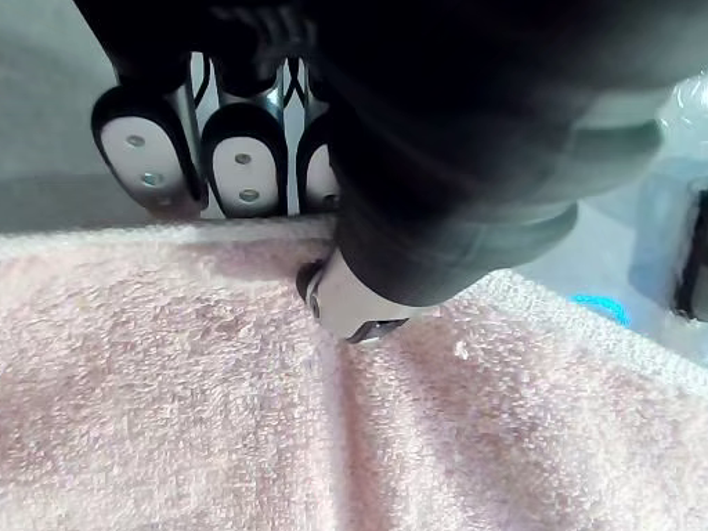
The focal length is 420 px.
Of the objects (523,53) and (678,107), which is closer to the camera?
(523,53)

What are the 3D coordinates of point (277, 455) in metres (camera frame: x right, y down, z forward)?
(-0.021, 0.052, 0.116)

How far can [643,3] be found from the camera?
0.127ft

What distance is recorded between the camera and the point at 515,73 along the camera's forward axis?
4.6 centimetres

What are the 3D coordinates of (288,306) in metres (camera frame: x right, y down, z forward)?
(-0.018, 0.011, 0.116)

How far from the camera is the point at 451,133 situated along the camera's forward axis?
0.173 feet

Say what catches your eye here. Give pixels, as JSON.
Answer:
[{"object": "cloth", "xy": [307, 448]}]

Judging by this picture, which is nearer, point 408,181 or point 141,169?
point 408,181

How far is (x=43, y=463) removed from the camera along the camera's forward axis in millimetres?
119

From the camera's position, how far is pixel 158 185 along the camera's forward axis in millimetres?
100

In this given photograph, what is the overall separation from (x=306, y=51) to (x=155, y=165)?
48mm

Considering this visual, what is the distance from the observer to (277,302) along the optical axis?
0.379 feet

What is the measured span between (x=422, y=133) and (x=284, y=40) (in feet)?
0.101

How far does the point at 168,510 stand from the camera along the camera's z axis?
116 millimetres

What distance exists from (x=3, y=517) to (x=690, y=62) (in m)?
0.188

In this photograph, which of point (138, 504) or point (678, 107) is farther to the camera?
point (678, 107)

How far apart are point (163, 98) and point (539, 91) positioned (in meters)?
0.071

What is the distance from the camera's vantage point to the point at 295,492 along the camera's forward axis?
11.7cm
